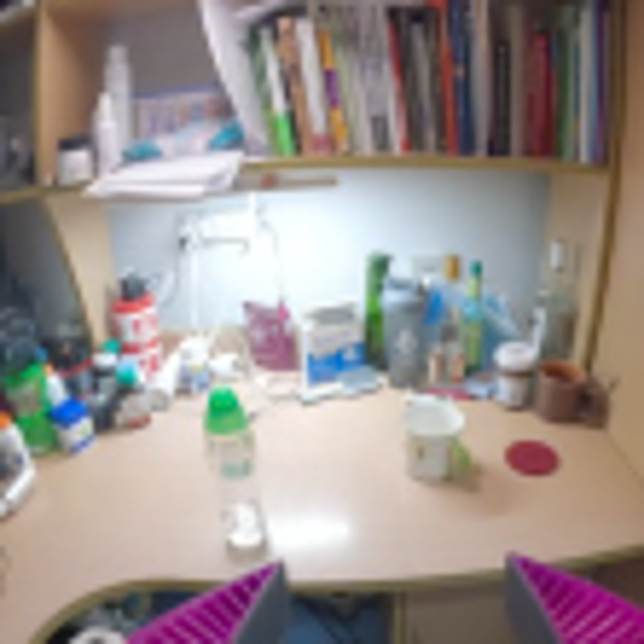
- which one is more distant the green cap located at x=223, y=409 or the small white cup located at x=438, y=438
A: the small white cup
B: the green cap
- A
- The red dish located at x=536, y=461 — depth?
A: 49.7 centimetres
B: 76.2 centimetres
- B
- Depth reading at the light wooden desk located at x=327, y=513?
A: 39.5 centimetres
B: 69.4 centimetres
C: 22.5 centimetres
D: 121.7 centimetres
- B
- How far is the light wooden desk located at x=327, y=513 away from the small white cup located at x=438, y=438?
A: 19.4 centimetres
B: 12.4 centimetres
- A
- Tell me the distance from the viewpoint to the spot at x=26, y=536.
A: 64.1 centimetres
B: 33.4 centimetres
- A
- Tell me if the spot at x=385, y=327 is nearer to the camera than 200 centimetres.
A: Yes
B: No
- A
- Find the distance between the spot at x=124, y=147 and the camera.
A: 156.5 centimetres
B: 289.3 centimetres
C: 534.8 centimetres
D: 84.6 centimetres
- D
